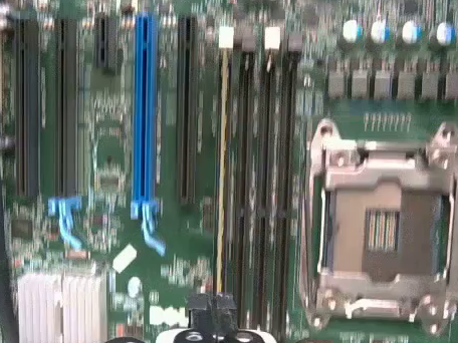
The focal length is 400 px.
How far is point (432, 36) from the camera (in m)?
0.18
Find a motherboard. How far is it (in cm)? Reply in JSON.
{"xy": [245, 110], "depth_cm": 19.2}
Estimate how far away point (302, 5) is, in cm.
18.8
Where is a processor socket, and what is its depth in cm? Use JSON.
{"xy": [384, 216], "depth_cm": 18.8}
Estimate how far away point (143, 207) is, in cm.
18.8
